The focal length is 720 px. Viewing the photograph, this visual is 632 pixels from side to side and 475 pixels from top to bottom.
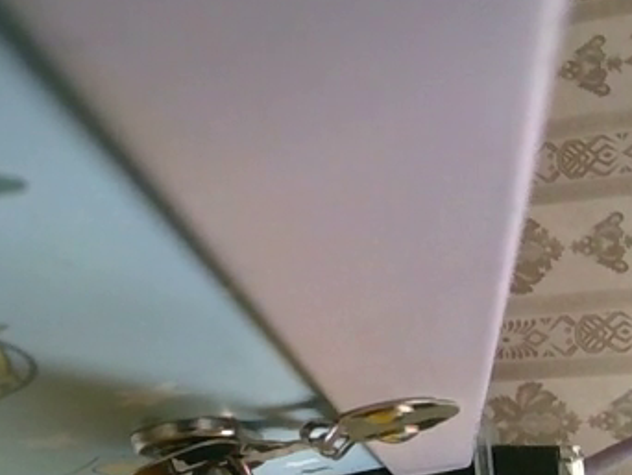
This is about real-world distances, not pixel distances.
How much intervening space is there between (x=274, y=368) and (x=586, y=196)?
1.915ft

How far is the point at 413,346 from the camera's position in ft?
0.247

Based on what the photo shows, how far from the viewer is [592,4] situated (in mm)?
613

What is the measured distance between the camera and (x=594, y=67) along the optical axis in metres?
0.612

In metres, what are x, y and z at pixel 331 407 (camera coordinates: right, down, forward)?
(0.002, 0.020, 0.086)

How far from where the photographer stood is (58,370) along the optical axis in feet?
0.207

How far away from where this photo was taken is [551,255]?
61.4cm

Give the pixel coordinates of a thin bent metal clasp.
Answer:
(385,418)

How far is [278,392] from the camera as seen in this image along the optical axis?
78 mm

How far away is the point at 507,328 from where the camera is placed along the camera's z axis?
61.8 centimetres

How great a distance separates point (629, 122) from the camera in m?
0.608

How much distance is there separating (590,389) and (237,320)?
603 mm

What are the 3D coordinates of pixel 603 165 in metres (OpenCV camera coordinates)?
(0.225, -0.056, 0.610)

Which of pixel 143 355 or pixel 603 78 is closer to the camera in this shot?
pixel 143 355

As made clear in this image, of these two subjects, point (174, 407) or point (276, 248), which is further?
point (174, 407)

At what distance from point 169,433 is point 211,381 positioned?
0.011 meters

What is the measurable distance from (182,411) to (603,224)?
0.585 meters

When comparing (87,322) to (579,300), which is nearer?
(87,322)
